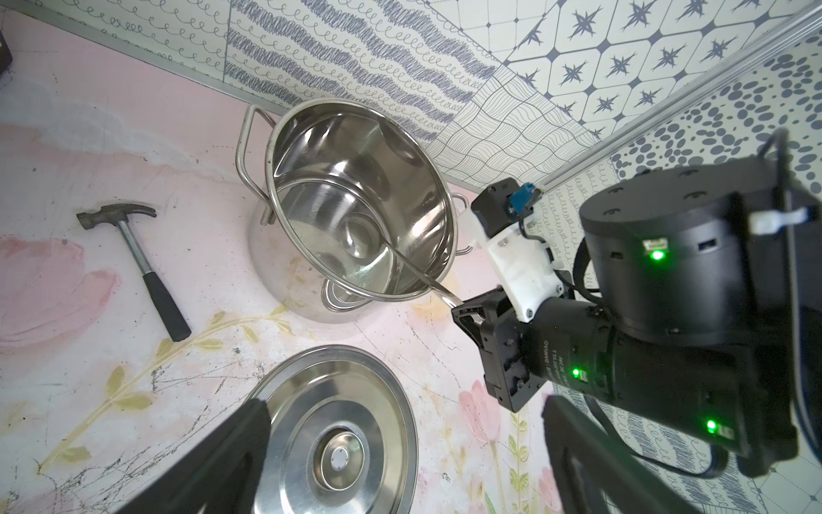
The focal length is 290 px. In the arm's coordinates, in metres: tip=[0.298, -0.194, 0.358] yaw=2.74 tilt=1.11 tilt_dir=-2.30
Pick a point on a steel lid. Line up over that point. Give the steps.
Steel lid: at (341, 455)
Spot straight below the gripper: (249, 430)
Offset right in the image ≈ 0.110 m
Offset up in the image ≈ -0.026 m
Image right, in the arm's axes = (cos(yaw), sin(yaw)) = (cos(2.74), sin(2.74)) = (-0.920, 0.391)
Image up, in the arm's axes = (-sin(yaw), cos(yaw)) = (-0.391, -0.920)
Move = offset right × image right + offset up × image up = 0.110 × (-0.920, 0.391) + (-0.026) × (-0.391, -0.920) = (-0.091, 0.067) m
Goal = tip + move = (0.298, -0.194) + (-0.091, 0.067) = (0.207, -0.127) m
Length of the move = √((-0.091)² + 0.067²) = 0.113 m
Already lined up (within 0.02 m)? 0.113 ≥ 0.02, so no
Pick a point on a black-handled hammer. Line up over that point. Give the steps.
Black-handled hammer: at (112, 213)
Spot straight below the gripper: (249, 430)
Offset right in the image ≈ -0.199 m
Offset up in the image ≈ 0.198 m
Image right, in the arm's axes = (cos(yaw), sin(yaw)) = (cos(2.74), sin(2.74)) = (-0.920, 0.391)
Image up, in the arm's axes = (-sin(yaw), cos(yaw)) = (-0.391, -0.920)
Move = offset right × image right + offset up × image up = -0.199 × (-0.920, 0.391) + 0.198 × (-0.391, -0.920) = (0.106, -0.260) m
Goal = tip + move = (0.298, -0.194) + (0.106, -0.260) = (0.404, -0.454) m
Length of the move = √(0.106² + (-0.260)²) = 0.281 m
Already lined up (within 0.02 m)? 0.281 ≥ 0.02, so no
